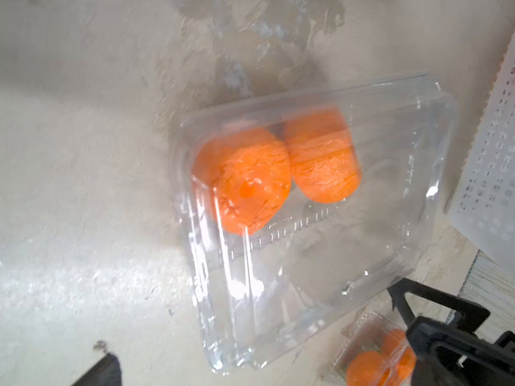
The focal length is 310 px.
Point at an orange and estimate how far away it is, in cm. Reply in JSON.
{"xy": [241, 163], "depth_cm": 16.1}
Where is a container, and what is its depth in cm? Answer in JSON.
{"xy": [290, 262], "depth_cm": 26.1}
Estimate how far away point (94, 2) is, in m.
0.131
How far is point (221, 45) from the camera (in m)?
0.167
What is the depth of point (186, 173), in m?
0.180
